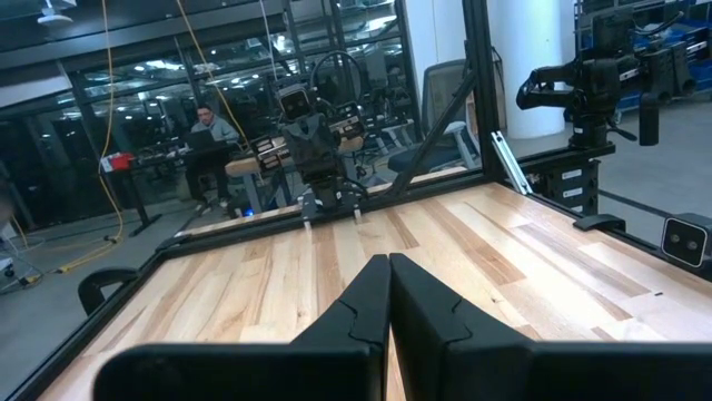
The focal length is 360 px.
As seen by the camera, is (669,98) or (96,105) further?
(96,105)

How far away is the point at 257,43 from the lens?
4096 mm

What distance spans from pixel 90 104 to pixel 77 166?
0.769 m

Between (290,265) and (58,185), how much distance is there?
507.3 centimetres

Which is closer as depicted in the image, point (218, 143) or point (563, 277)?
point (563, 277)

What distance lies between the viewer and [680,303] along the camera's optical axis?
33.9 centimetres

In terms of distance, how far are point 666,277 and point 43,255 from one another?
17.027 ft

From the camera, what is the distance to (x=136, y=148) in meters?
4.220

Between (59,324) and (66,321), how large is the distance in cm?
4.0

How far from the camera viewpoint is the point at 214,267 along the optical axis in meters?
0.659

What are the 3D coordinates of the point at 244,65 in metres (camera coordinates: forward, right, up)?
(4.111, -1.308, 1.591)

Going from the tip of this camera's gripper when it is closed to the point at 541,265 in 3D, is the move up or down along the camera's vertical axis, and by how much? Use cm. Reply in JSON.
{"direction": "down", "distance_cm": 5.8}

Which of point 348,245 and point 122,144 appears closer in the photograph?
point 348,245

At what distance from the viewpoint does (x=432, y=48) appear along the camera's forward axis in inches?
153.73

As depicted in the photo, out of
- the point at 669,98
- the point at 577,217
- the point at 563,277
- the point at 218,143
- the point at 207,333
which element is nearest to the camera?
the point at 563,277

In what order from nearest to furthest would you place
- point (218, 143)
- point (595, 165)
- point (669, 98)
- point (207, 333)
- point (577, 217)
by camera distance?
point (207, 333) < point (577, 217) < point (669, 98) < point (595, 165) < point (218, 143)

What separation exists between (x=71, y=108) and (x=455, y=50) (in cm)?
440.1

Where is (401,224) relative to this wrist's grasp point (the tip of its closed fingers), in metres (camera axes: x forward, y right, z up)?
(0.561, 0.069, -0.019)

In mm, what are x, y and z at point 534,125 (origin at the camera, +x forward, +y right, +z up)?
(3877, 1907, 852)

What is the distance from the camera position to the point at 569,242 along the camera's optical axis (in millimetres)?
485

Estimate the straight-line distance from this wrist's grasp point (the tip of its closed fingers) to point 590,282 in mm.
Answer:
382

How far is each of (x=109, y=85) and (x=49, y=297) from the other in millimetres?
2423

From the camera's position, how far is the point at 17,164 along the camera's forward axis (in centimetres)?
413.1

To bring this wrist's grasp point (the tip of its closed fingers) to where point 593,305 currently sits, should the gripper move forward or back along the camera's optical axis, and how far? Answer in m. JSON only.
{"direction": "forward", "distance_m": 0.250}

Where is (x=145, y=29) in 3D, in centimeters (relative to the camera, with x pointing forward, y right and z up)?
(392.7, -234.9, 192.2)

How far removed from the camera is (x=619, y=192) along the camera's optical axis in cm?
256.0

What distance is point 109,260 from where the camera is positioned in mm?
3284
